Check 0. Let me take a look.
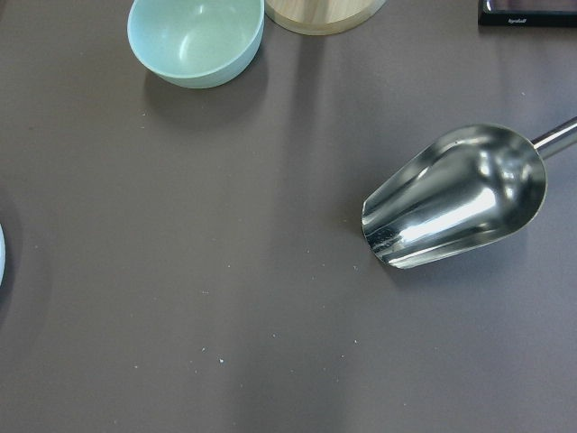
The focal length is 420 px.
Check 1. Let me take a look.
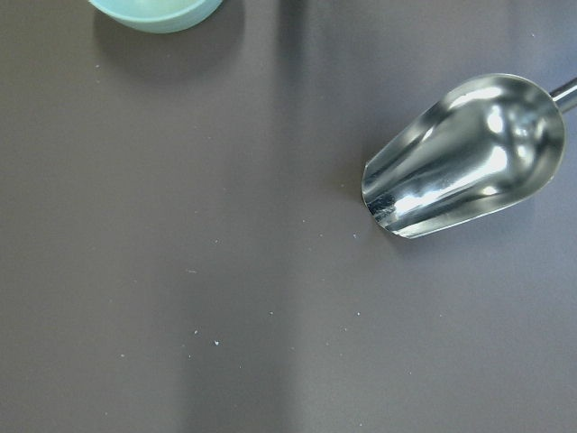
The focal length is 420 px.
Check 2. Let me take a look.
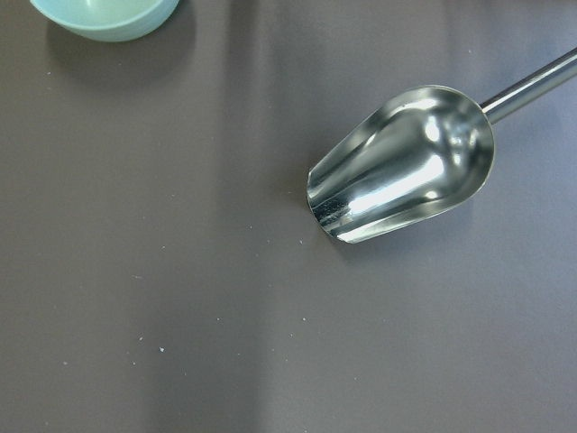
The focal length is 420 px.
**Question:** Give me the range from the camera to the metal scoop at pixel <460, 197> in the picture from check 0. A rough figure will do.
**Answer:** The camera sees the metal scoop at pixel <460, 197> in the picture from check 0 at a depth of 35 centimetres.

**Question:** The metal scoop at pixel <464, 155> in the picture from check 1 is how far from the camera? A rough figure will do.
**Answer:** The photo places the metal scoop at pixel <464, 155> in the picture from check 1 at a depth of 32 centimetres.

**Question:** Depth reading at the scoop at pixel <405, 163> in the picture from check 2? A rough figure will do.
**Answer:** The scoop at pixel <405, 163> in the picture from check 2 lies at roughly 33 centimetres from the camera.

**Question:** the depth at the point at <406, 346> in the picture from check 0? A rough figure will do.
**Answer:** From the lens, the point at <406, 346> in the picture from check 0 is about 35 centimetres away.

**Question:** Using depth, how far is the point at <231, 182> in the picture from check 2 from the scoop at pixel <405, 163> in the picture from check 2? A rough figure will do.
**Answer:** From the point at <231, 182> in the picture from check 2 to the scoop at pixel <405, 163> in the picture from check 2 it is 14 centimetres.

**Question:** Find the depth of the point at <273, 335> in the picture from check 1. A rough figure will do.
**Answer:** Seen from the camera, the point at <273, 335> in the picture from check 1 lies at a depth of 34 centimetres.

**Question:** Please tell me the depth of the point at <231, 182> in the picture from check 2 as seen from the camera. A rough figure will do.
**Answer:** The depth of the point at <231, 182> in the picture from check 2 is 36 centimetres.

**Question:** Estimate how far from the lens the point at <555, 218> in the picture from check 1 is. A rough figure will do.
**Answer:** The range from the camera to the point at <555, 218> in the picture from check 1 is 34 centimetres.

